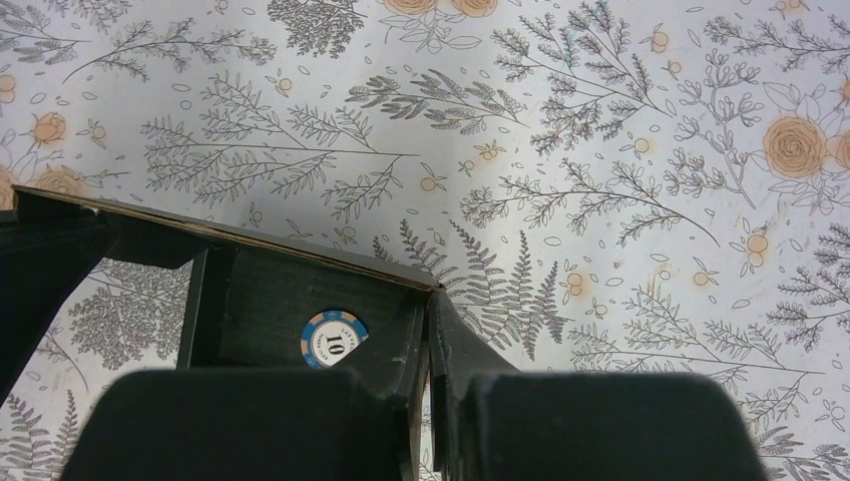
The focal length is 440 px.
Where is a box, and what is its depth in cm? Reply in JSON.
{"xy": [271, 286], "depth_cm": 25.0}
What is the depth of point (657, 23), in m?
0.271
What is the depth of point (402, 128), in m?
0.265
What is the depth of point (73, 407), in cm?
25.5
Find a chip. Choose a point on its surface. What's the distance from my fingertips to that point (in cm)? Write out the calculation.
Where the fingertips would meet: pixel (426, 298), depth ~ 14.9 cm
Chip: pixel (334, 340), depth ~ 24.7 cm
Ahead = object depth - fingertip depth = 24.7 - 14.9 = 9.8 cm
Right of the fingertips ~ -5.3 cm
Down from the fingertips ~ 3.6 cm
Straight-line distance = sqrt(ahead**2 + right**2 + down**2) = sqrt(9.8**2 + (-5.3)**2 + 3.6**2) = 11.7 cm
